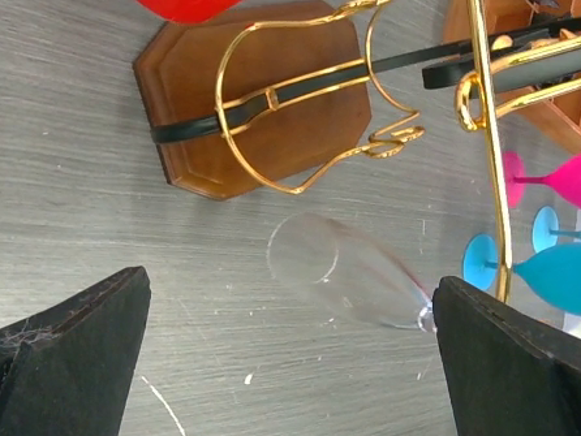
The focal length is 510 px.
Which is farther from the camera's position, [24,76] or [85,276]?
[85,276]

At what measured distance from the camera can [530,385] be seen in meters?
0.089

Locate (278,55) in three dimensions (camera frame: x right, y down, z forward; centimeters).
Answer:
(-1.0, -13.3, 41.7)

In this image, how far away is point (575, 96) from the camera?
677 millimetres

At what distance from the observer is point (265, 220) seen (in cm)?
43.5

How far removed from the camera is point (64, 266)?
340mm

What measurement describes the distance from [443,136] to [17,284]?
1.470ft

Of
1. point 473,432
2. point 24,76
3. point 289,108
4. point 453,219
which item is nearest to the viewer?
point 473,432

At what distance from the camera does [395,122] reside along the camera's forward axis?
521 millimetres

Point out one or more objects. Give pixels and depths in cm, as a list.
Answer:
- rack [186, 82]: 37.0 cm

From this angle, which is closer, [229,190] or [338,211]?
[229,190]

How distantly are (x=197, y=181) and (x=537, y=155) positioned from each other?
20.72 inches

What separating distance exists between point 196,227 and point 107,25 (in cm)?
15.5

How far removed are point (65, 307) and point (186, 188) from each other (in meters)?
0.281

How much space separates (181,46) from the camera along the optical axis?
365 mm

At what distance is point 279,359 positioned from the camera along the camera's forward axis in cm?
45.5

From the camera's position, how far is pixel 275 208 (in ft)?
1.445

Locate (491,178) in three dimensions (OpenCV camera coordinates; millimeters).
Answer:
(253, -49, 635)
